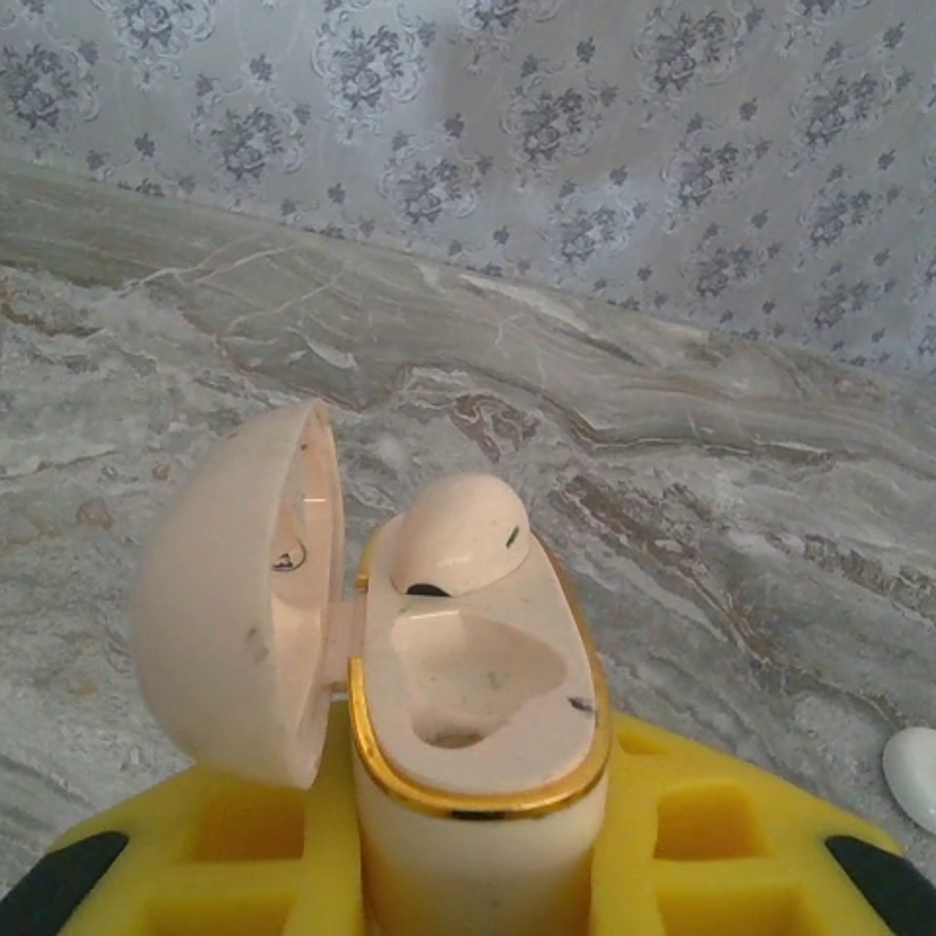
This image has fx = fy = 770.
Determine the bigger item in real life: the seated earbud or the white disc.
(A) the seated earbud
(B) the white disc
(B) the white disc
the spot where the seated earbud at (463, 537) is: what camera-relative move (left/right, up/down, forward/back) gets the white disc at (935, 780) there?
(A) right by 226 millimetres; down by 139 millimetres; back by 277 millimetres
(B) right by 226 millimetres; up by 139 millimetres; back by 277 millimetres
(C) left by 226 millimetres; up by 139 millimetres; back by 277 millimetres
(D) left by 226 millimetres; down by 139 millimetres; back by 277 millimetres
(C) left by 226 millimetres; up by 139 millimetres; back by 277 millimetres
